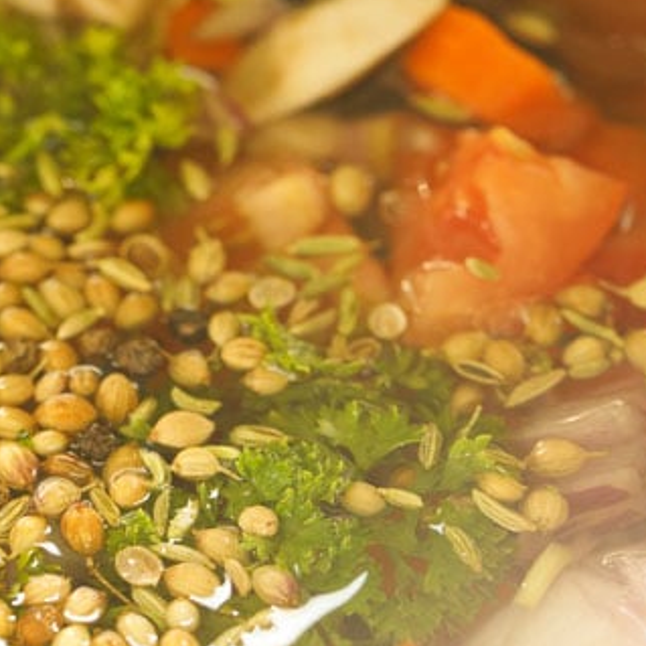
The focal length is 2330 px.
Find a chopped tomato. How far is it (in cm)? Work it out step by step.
Location: (495, 231)
Opposite edges: (399, 290), (596, 171)
Size in the image = √((596 − 399)² + (290 − 171)²) = 230 px
True size ≈ 2.6 cm
Depth = focal length × true size / size in the image = 2330 × 2.6 / 230 = 26.3 cm
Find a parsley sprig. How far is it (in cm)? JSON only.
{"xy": [21, 106], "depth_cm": 27.8}
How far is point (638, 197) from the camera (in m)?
0.272
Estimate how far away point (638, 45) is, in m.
0.286
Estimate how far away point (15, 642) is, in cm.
24.0
